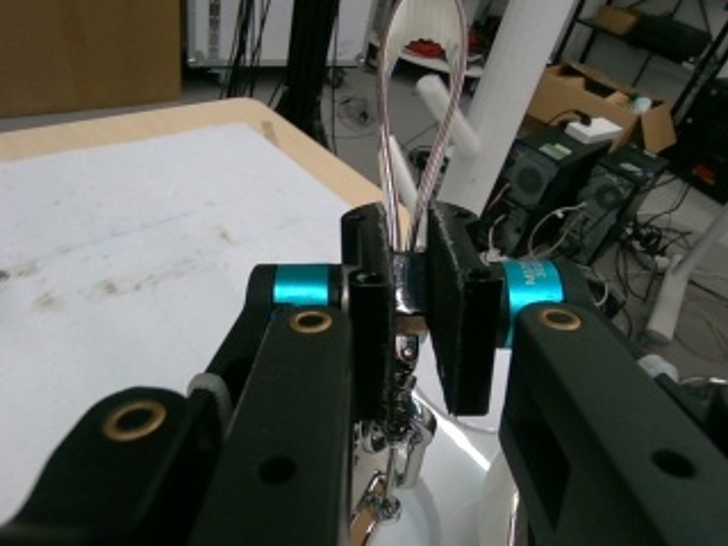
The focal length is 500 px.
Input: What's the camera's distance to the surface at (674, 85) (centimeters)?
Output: 256.8 centimeters
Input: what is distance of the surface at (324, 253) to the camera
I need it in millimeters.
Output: 421 millimeters
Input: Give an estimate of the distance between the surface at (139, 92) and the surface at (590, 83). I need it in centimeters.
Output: 208.4 centimeters
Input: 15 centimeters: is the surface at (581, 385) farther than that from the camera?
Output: no
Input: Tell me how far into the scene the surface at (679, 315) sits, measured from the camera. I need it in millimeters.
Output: 1552 millimeters
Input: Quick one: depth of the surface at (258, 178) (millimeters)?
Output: 491 millimeters
